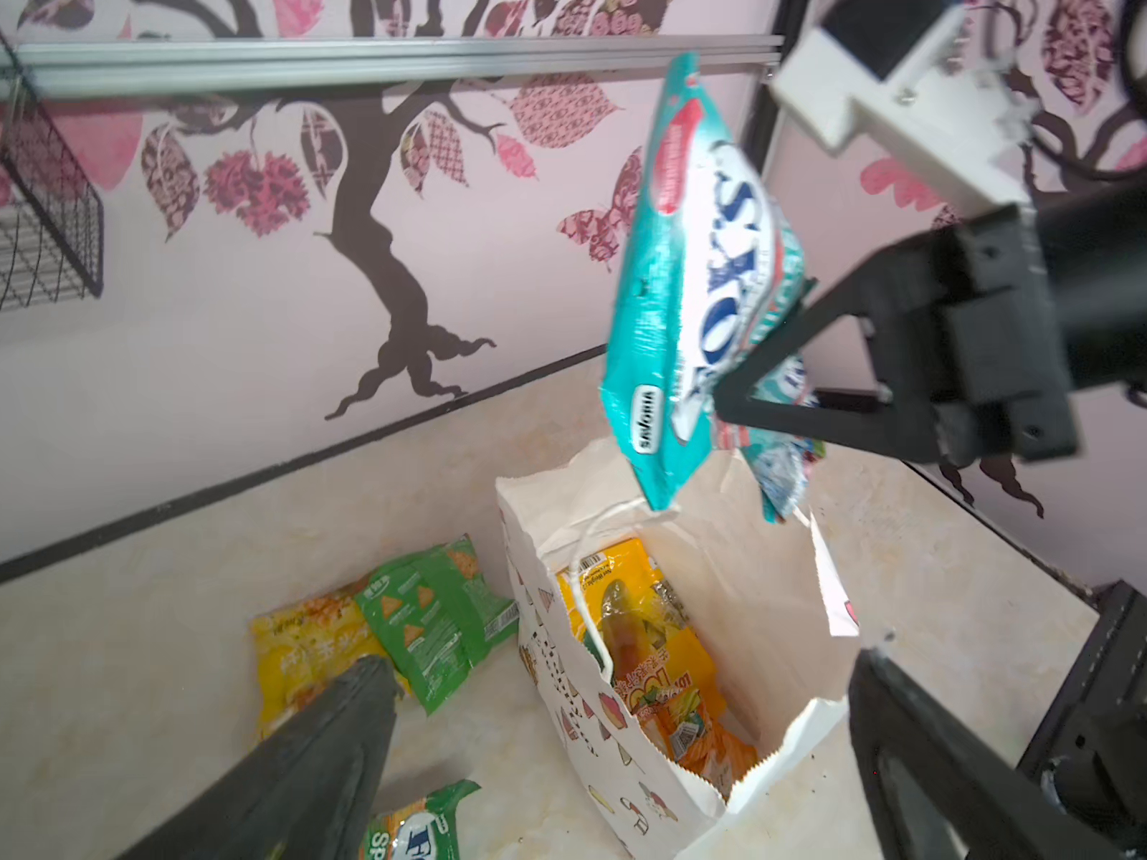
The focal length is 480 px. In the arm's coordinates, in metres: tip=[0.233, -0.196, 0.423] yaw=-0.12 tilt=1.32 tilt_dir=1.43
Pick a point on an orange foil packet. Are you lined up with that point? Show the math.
Orange foil packet: pixel (700, 745)
Where the gripper would land, going straight down: below the image
Error right in the image ≈ 0.098 m
Error up in the image ≈ 0.085 m
Image right, in the arm's axes = (cos(yaw), sin(yaw)) = (cos(-0.12), sin(-0.12)) = (0.993, -0.120)
Image up, in the arm's axes = (-sin(yaw), cos(yaw)) = (0.120, 0.993)
Move = error right × image right + error up × image up = 0.098 × (0.993, -0.120) + 0.085 × (0.120, 0.993) = (0.108, 0.073) m
Target = tip + move = (0.233, -0.196) + (0.108, 0.073) = (0.341, -0.123) m
Length of the move = √(0.108² + 0.073²) = 0.130 m
Lined up (within 0.02 m)? 0.130 ≥ 0.02, so no
